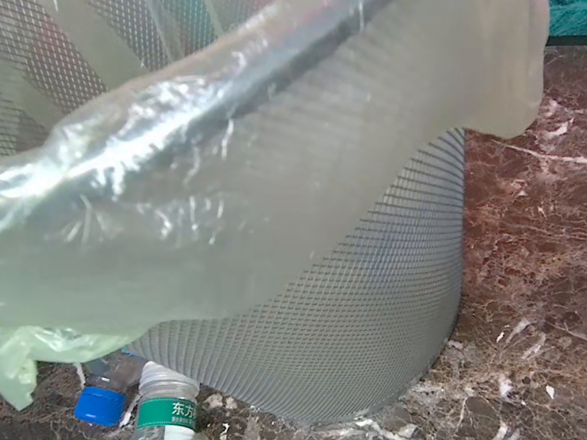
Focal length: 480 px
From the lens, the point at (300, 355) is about 22.1 cm away.
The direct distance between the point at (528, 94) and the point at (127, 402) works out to 37.4 cm.
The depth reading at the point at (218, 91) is 10.0 cm.
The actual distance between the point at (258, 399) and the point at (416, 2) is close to 23.9 cm.
